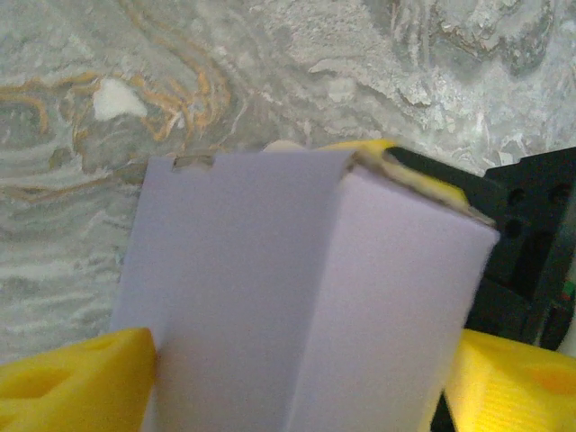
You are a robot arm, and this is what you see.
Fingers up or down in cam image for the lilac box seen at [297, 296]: up
